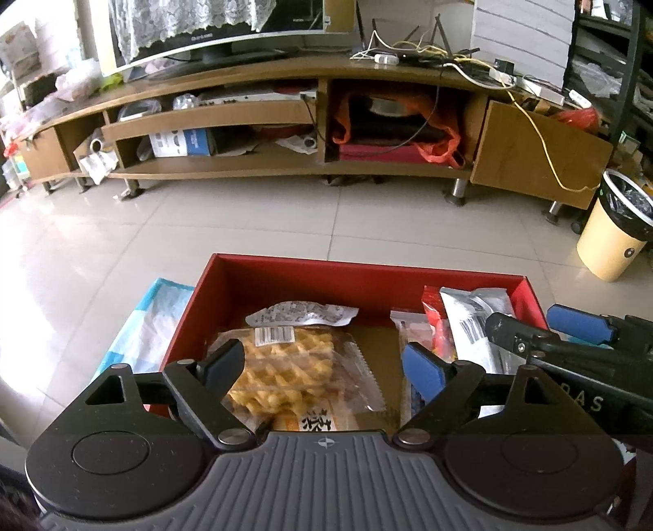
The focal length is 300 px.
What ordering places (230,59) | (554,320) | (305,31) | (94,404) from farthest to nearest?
(230,59) > (305,31) > (554,320) > (94,404)

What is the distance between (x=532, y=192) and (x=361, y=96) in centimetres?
53.1

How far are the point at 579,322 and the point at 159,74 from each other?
121.5cm

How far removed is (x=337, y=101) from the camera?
2.199ft

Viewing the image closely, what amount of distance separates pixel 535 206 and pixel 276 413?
108.8cm

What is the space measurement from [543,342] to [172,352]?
215 millimetres

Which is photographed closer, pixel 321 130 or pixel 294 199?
pixel 321 130

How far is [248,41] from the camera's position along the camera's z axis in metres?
0.780

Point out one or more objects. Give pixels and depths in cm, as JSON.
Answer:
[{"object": "waffle pack", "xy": [294, 368], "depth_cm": 17.9}, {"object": "red box", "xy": [367, 275], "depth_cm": 24.6}]

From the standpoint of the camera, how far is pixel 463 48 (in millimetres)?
733

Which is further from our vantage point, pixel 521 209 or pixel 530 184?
pixel 521 209

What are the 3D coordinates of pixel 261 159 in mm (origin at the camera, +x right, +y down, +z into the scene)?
(-185, -328, 806)

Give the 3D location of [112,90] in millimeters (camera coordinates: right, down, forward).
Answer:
(-834, -721, 799)

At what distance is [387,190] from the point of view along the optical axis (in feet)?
2.934

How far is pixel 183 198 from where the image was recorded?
0.897 meters

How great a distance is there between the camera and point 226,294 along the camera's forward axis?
0.862 feet

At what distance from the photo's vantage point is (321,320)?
225 millimetres

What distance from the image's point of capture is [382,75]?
1.914ft
